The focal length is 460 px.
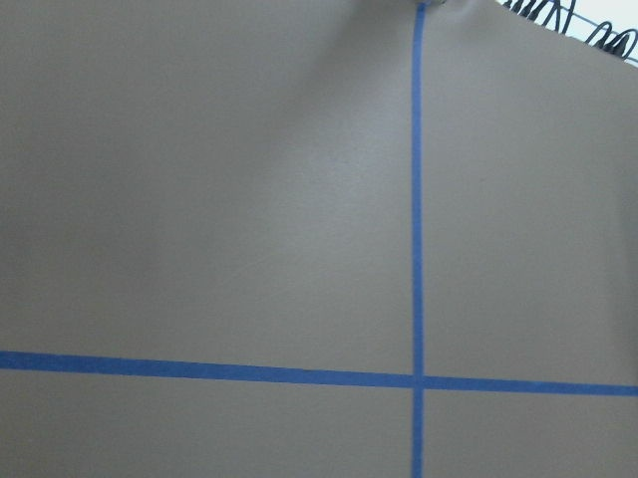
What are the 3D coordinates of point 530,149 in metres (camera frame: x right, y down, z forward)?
(0.217, -0.094, 0.474)

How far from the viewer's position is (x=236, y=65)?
36.6 centimetres

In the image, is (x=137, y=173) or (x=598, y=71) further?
(x=598, y=71)

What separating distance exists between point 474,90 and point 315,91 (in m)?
0.17

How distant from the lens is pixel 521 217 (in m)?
0.45

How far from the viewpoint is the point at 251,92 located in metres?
0.37

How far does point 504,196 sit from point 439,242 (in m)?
0.10

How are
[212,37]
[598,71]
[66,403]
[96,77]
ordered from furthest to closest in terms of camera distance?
[598,71] > [212,37] > [96,77] > [66,403]

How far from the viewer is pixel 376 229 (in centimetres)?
38.2

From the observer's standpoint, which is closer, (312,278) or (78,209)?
(78,209)

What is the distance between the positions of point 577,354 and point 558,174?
0.18 m

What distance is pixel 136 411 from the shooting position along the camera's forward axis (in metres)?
0.28

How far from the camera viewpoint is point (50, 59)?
0.31m

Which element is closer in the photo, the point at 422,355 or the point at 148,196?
the point at 148,196

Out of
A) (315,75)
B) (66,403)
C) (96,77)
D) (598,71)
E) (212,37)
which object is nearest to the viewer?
(66,403)

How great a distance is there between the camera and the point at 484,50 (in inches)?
18.95

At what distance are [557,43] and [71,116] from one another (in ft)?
1.68

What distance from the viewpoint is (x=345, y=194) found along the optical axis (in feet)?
1.24

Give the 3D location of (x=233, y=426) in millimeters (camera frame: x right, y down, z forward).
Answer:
(-56, 122, 304)

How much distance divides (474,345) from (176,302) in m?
0.25

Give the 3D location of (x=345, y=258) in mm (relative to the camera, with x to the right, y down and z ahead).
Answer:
(21, 14, 365)

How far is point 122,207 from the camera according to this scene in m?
0.31

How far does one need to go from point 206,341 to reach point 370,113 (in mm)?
236
